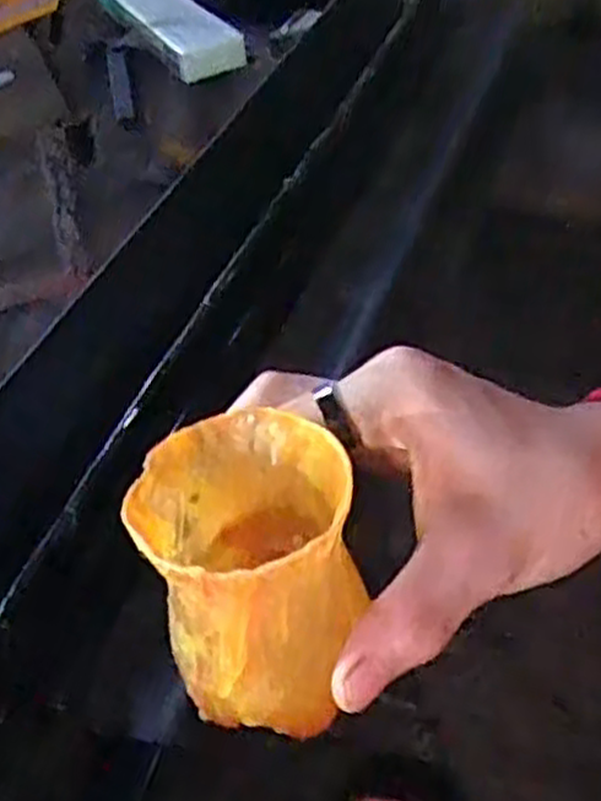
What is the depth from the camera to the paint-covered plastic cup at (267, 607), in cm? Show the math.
Edges: (244, 408), (244, 728)
Physical size across the view ≈ 8.8 cm
Size in the image = 728 − 408 = 320 px
Focal length ≈ 880 px
Distance = focal length × physical size ÷ size in the image = 880 × 8.8 ÷ 320 = 24.2 cm
